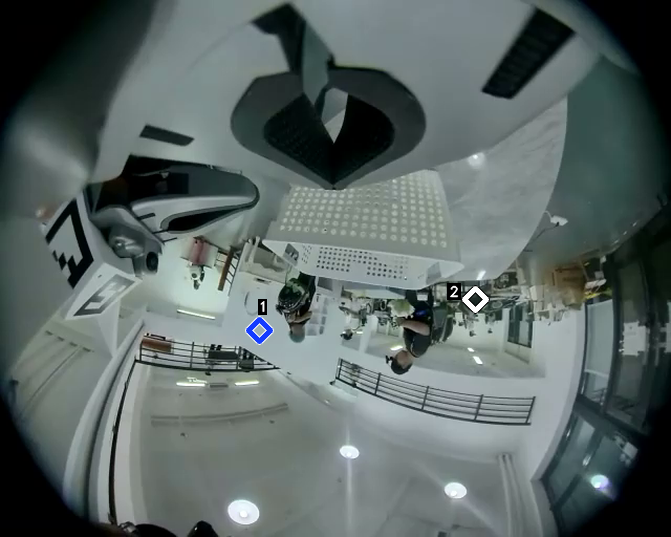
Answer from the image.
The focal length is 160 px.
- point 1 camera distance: 3.2 m
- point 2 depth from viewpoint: 2.0 m
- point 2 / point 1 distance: 4.2 m
